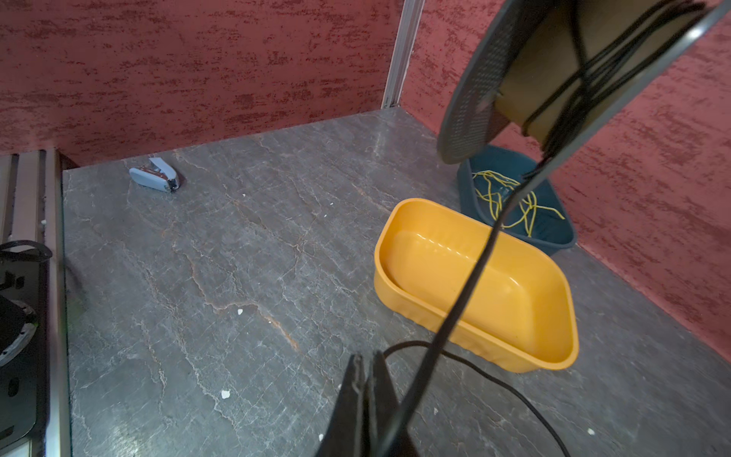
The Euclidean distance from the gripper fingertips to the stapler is 440 mm.
